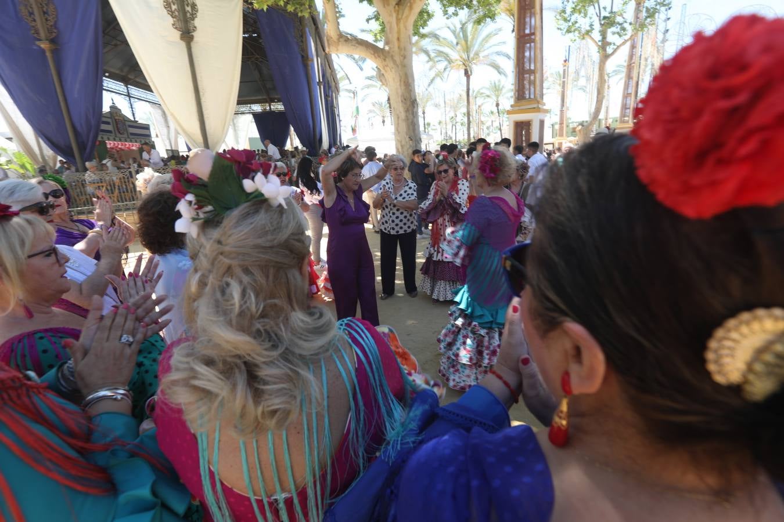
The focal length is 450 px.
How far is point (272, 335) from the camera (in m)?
0.542
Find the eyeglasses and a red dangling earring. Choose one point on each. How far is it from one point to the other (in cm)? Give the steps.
Eyeglasses: pixel (515, 267), depth ≈ 47.2 cm
Red dangling earring: pixel (561, 416), depth ≈ 39.3 cm
Difference across the image ≈ 13.0 cm
Depth difference = 47.2 - 39.3 = 7.9 cm
Straight-line distance = √(difference across the image² + depth difference²) = √(13.0² + 7.9²) = 15.2 cm
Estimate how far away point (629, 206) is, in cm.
31.2
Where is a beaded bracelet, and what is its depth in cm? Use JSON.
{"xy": [107, 395], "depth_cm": 59.0}
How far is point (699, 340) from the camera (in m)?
0.300
